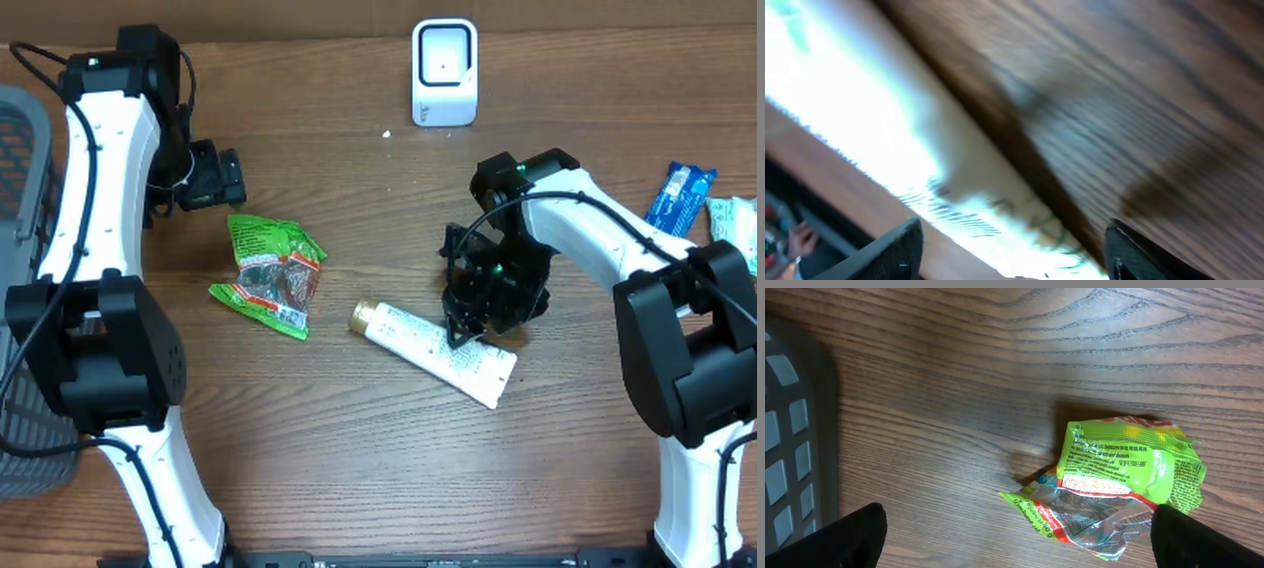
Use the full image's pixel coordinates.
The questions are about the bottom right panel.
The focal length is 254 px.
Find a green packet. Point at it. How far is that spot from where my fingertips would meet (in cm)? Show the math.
Where the fingertips would meet: pixel (1013, 518), depth ≈ 9.5 cm
Green packet: pixel (1124, 482), depth ≈ 16.8 cm
Ahead = object depth - fingertip depth = 16.8 - 9.5 = 7.3 cm
Right of the fingertips ≈ 7.3 cm
Down from the fingertips ≈ 0.2 cm
Total distance = √(ahead² + right² + down²) = √(7.3² + 7.3² + 0.2²) = 10.3 cm
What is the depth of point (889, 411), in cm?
21.5
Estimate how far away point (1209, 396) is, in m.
0.191
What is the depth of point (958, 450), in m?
0.226
